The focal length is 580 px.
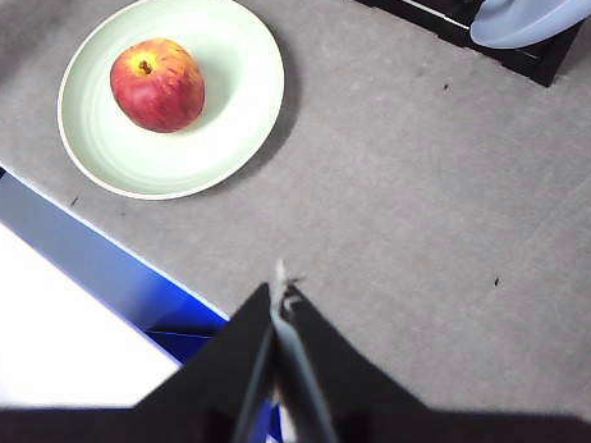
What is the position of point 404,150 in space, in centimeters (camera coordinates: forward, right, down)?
(46.8, 8.9, -5.8)

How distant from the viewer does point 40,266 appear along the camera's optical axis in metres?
0.475

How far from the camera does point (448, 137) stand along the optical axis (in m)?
0.466

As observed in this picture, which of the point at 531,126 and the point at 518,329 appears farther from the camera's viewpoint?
the point at 531,126

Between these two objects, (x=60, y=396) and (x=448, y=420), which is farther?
(x=60, y=396)

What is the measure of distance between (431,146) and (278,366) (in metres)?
0.378

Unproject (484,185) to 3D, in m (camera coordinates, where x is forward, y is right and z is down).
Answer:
(0.451, 0.146, -0.029)

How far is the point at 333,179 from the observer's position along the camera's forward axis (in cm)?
46.8

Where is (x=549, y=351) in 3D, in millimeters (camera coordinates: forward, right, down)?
(411, 175, 89)

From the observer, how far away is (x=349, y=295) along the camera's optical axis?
440 millimetres

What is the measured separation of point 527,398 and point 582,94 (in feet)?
0.784

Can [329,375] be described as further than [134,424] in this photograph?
Yes

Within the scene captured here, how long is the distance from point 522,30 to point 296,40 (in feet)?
0.670

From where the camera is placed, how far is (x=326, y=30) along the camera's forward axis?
0.510 meters

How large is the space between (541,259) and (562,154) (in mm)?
86

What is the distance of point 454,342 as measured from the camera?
421mm

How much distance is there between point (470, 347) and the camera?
1.374 feet

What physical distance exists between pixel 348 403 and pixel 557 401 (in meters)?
0.374

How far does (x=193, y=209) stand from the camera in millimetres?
476

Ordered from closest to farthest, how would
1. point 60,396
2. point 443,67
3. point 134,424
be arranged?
point 134,424, point 60,396, point 443,67

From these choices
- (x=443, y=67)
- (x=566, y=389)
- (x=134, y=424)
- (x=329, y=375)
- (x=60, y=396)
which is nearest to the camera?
(x=134, y=424)

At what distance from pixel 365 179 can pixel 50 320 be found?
275mm

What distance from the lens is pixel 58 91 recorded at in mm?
525
